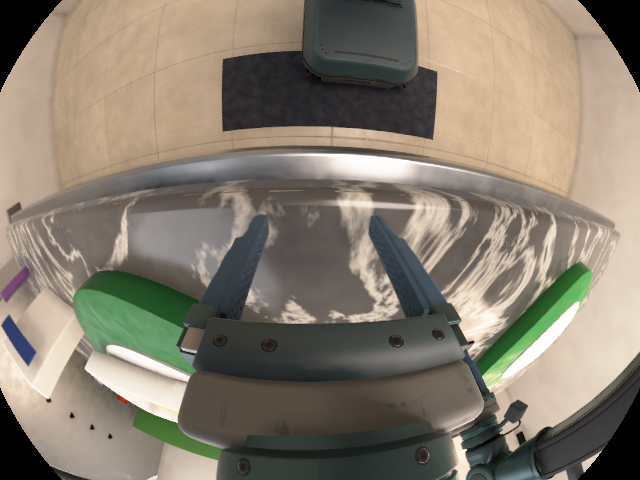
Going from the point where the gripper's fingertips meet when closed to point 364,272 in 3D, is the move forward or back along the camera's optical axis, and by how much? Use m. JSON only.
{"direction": "forward", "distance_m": 0.049}

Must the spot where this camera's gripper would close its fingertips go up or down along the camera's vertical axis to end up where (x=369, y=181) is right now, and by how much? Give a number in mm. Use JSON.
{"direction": "up", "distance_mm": 49}

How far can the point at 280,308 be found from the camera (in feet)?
0.785

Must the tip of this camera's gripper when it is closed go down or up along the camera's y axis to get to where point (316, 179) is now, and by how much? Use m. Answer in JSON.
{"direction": "up", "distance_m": 0.049}

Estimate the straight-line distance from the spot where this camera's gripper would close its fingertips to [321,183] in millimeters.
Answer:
50

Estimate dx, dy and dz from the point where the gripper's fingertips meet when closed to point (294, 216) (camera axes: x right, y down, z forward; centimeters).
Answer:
(-2.2, -0.8, 1.5)

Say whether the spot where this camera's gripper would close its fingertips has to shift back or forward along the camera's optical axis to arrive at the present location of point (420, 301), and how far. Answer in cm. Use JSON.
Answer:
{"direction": "back", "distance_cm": 8.4}

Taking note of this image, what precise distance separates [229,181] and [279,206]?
7.6 cm

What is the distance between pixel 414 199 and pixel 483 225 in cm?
10.2

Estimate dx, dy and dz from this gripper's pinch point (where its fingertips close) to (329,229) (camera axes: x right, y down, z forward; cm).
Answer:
(0.9, 0.3, 2.3)

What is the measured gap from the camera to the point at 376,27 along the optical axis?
489 millimetres

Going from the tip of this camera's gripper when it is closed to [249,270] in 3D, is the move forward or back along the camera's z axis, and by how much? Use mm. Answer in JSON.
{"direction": "back", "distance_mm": 58}

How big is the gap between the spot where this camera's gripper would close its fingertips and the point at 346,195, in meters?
0.037

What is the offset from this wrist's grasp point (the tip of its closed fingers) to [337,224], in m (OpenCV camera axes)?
(0.016, -0.001, 0.020)

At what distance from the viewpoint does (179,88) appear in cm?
74.6

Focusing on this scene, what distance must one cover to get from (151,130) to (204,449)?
1.885m

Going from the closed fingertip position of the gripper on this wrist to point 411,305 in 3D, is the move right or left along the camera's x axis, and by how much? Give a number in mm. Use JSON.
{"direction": "right", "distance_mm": 44}

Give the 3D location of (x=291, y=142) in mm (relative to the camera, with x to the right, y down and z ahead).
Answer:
(-139, -475, 956)

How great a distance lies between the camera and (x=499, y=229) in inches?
7.74

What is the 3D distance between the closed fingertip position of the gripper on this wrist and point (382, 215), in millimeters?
60
